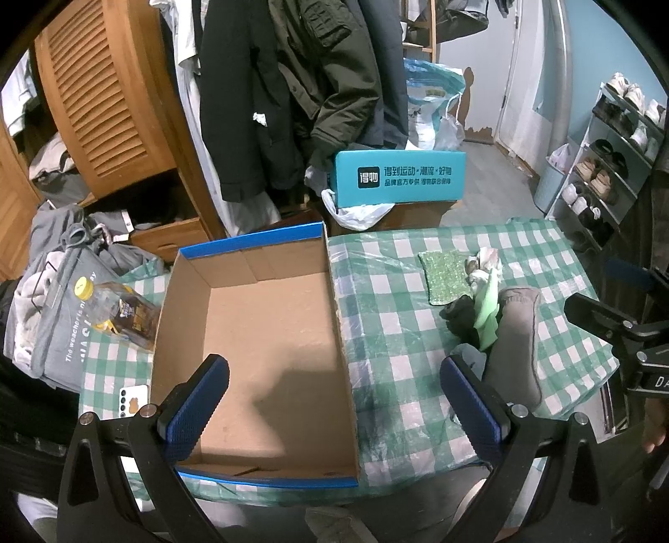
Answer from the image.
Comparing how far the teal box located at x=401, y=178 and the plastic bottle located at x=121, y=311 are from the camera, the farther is the teal box.
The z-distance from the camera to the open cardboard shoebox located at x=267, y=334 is 372mm.
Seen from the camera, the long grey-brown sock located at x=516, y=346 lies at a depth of 300mm.
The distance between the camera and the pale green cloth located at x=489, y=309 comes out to 339mm.
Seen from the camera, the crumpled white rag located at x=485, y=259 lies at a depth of 405mm.
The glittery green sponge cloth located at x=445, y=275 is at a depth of 405mm.
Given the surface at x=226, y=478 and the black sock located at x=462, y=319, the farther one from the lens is the black sock located at x=462, y=319.
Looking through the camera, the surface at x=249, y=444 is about 281mm away.
